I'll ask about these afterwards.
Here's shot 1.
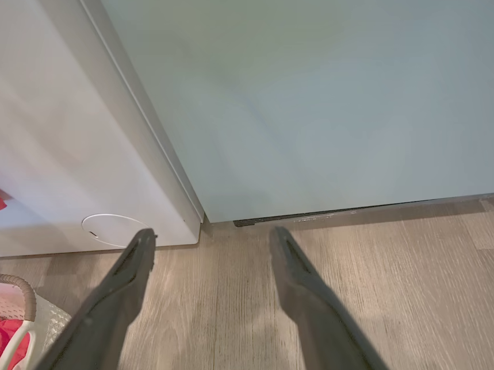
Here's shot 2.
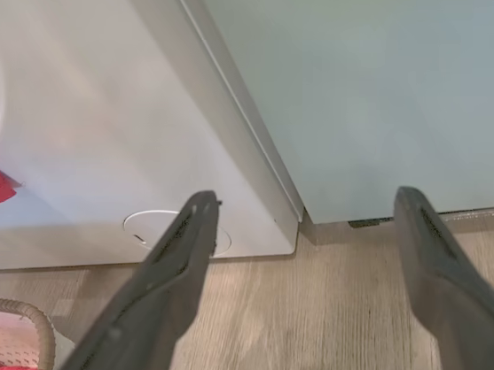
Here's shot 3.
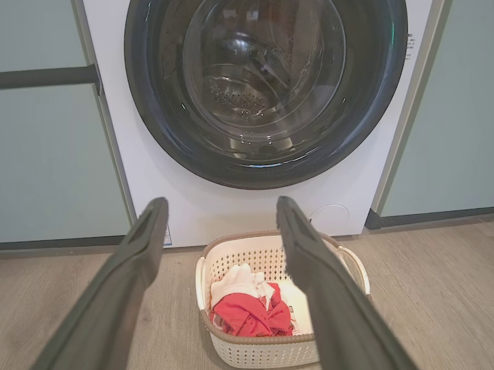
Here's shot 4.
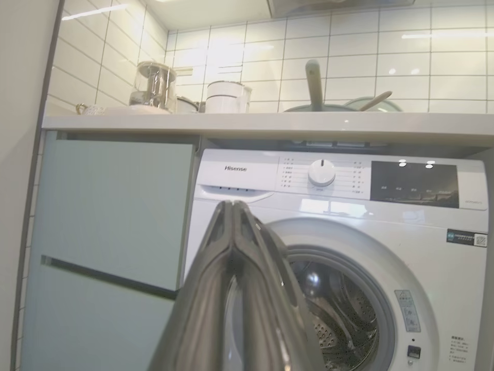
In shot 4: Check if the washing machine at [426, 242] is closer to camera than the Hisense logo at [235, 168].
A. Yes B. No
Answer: A
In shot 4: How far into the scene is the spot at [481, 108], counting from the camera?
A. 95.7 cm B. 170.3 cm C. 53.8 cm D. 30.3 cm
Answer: A
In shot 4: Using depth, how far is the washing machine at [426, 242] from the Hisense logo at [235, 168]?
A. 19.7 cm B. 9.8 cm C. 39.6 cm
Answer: C
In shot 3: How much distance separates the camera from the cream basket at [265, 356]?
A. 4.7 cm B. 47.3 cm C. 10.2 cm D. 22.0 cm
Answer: B
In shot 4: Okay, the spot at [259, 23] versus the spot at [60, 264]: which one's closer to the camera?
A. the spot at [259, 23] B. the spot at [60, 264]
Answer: B
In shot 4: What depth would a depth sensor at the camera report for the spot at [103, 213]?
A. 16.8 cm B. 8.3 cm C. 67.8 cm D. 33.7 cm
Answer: C
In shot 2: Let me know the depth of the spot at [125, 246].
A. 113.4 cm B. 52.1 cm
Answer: B
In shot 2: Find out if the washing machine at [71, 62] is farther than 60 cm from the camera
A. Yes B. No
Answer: B
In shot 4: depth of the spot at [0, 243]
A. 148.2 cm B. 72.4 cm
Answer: B
